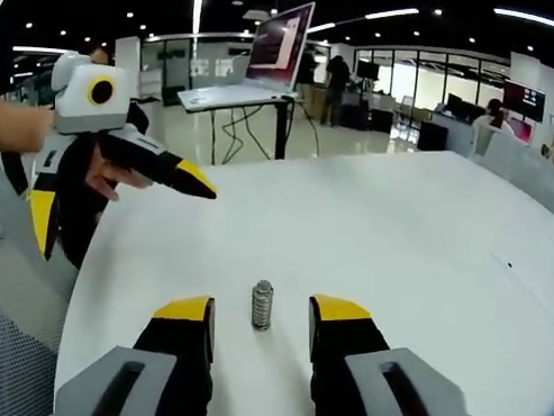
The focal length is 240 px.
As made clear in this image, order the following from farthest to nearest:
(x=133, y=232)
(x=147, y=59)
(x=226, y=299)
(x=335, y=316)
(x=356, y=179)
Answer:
(x=147, y=59) → (x=356, y=179) → (x=133, y=232) → (x=226, y=299) → (x=335, y=316)

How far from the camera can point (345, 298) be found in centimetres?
22.6

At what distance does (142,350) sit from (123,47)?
6256 mm

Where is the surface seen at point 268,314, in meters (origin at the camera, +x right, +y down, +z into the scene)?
(-0.006, 0.089, 0.185)

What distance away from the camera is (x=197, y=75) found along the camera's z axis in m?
4.46

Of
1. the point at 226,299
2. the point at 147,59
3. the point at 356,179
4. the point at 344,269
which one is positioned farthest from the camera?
the point at 147,59

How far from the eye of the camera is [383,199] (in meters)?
0.42

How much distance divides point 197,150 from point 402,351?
3.18 metres

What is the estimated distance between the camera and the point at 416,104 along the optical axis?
438.9cm

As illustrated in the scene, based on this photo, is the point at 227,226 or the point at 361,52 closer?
the point at 227,226

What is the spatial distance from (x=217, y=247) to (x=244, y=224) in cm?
6.0

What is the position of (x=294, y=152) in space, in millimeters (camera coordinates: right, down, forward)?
(254, -762, 3211)

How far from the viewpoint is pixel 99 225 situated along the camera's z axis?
0.29 meters

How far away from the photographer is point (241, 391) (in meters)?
0.14

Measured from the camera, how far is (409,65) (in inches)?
167.97

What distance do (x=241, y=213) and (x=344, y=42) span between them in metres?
6.54

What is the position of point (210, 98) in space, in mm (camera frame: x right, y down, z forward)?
(-152, -258, 502)

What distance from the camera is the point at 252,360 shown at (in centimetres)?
16.4

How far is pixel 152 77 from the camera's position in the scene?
13.400 ft

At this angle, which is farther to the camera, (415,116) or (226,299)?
(415,116)

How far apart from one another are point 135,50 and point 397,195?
6.02 metres

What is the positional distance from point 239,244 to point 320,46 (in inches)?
244.69

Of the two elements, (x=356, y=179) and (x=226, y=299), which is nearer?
(x=226, y=299)
